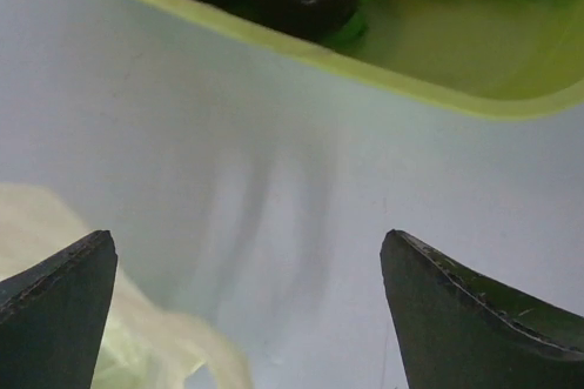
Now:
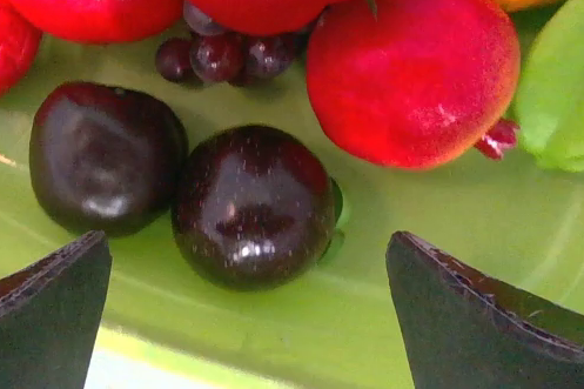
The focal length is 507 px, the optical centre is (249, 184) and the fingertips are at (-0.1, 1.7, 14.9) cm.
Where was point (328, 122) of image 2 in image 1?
out of view
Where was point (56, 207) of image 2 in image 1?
out of view
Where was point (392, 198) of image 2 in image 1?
[403, 8]
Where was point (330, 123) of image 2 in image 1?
out of view
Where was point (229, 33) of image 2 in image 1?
out of view
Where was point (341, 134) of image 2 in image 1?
out of view
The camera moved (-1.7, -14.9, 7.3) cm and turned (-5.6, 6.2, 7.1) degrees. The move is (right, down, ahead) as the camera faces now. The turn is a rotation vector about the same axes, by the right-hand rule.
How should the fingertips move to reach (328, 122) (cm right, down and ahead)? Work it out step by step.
Match in image 1: out of view, so can't triangulate
Depth by eye ≈ 18.8 cm
Right of the camera = (x − centre x) × depth ÷ focal length = (328 − 249) × 18.8 ÷ 507 = 2.9 cm
Down from the camera = (y − centre y) × depth ÷ focal length = (122 − 184) × 18.8 ÷ 507 = -2.3 cm
Offset = (right, down, depth) − fingertips = (2.9, -2.3, 18.8) − (-0.1, 1.7, 14.9) = (3.0, -4.0, 3.9) cm
Would closing now pinch that exact spot? no
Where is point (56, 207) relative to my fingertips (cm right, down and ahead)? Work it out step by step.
Match in image 1: out of view, so can't triangulate
Depth by eye ≈ 18.5 cm
Right of the camera = (x − centre x) × depth ÷ focal length = (56 − 249) × 18.5 ÷ 507 = -7.0 cm
Down from the camera = (y − centre y) × depth ÷ focal length = (207 − 184) × 18.5 ÷ 507 = 0.8 cm
Offset = (right, down, depth) − fingertips = (-7.0, 0.8, 18.5) − (-0.1, 1.7, 14.9) = (-6.9, -0.9, 3.6) cm
Would closing now pinch that exact spot? no
